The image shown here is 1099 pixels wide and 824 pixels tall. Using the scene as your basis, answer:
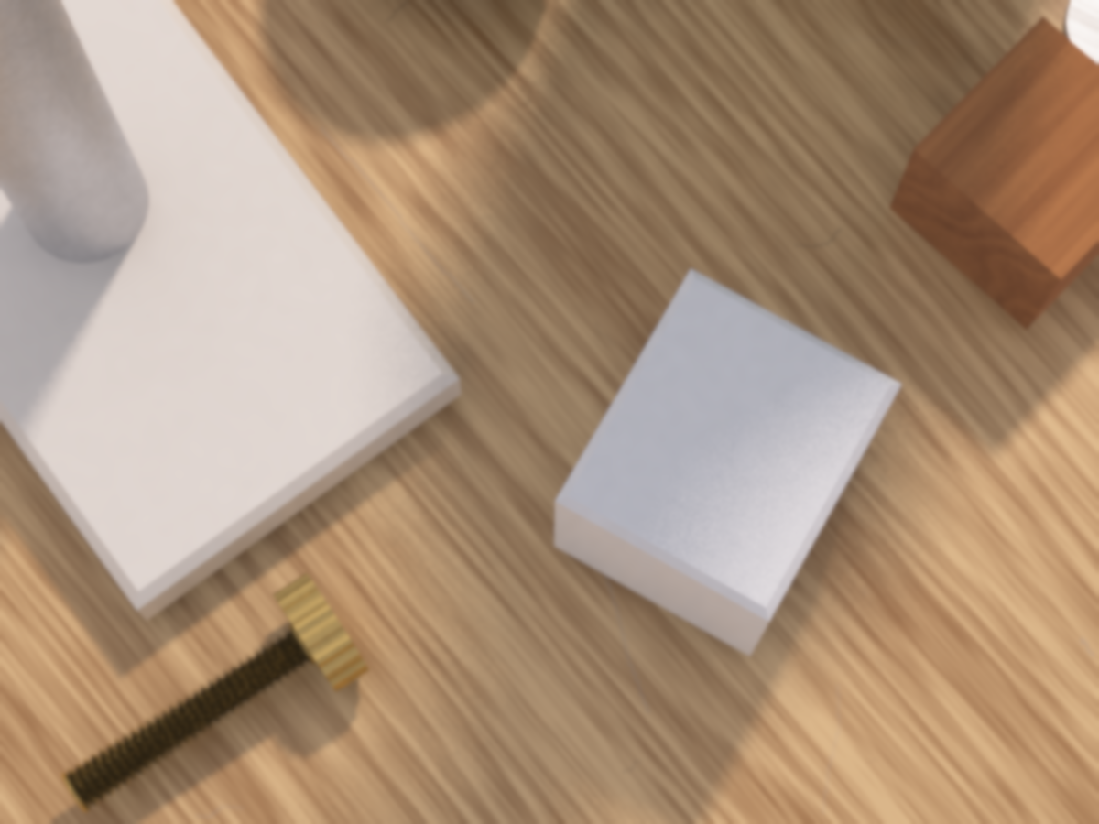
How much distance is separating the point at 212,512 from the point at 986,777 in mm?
135

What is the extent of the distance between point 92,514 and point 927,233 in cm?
15.0

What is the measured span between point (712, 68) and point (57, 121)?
13.3 cm

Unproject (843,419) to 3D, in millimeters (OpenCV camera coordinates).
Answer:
(46, 1, 414)

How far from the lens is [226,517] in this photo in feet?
1.433

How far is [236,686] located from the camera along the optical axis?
0.433 meters

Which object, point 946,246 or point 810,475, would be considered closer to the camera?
point 810,475

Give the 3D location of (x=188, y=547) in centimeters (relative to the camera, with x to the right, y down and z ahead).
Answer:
(-5.9, 2.2, 43.6)

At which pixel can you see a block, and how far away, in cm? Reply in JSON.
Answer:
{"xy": [1015, 176], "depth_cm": 43.3}

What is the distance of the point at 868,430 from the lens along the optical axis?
0.414 metres

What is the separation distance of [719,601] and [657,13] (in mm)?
116

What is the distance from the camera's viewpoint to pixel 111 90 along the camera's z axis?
454 mm

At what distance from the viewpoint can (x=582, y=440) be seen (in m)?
0.455

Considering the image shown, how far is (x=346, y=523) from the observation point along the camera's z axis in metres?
0.452

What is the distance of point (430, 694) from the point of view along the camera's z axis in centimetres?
44.5

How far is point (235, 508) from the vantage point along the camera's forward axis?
437 mm

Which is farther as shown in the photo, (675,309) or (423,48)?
(423,48)
